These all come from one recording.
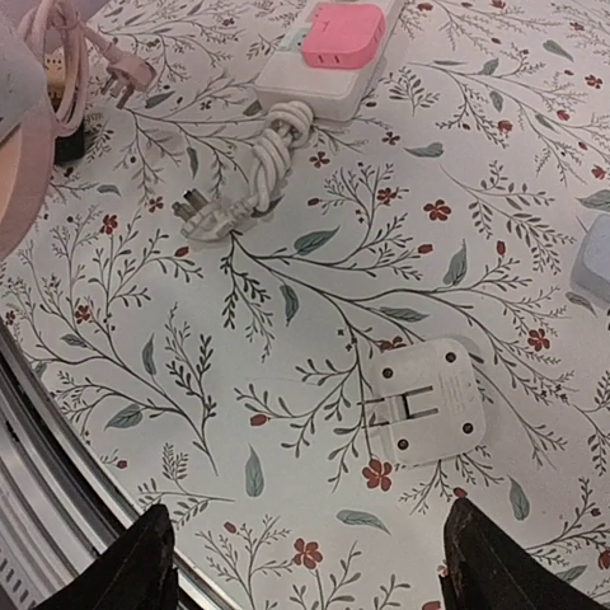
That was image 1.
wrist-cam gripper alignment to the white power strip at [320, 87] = 1 cm right, 11 cm up
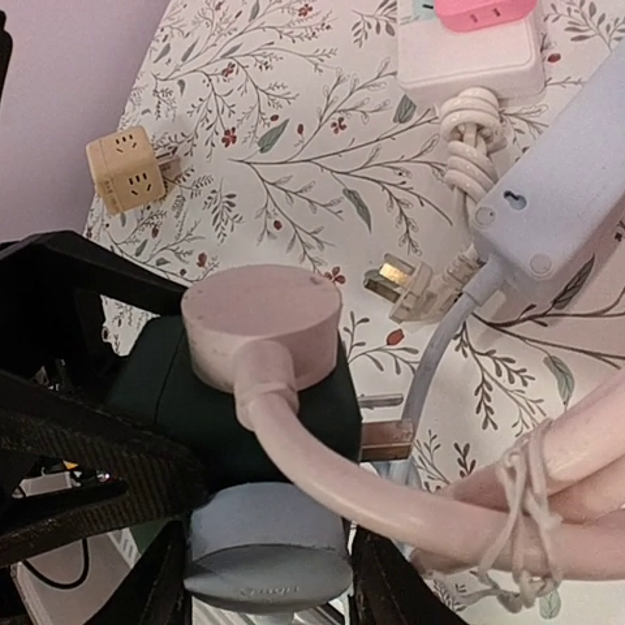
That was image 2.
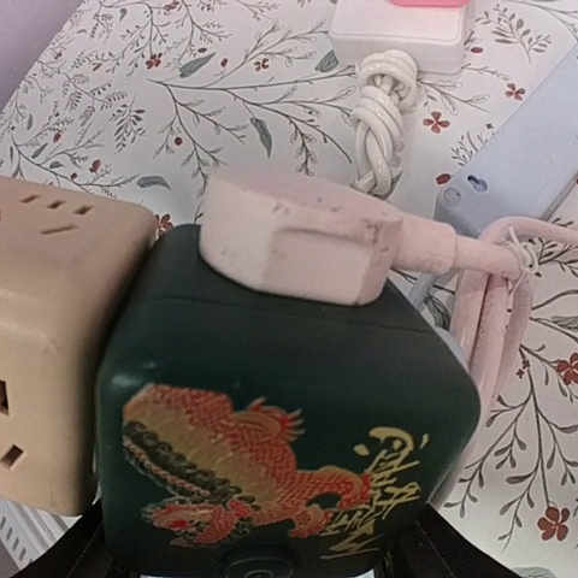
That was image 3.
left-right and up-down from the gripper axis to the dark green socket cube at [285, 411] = 0 cm right, 5 cm up
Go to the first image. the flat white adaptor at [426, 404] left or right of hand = right
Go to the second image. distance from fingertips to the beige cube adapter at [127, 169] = 34 cm
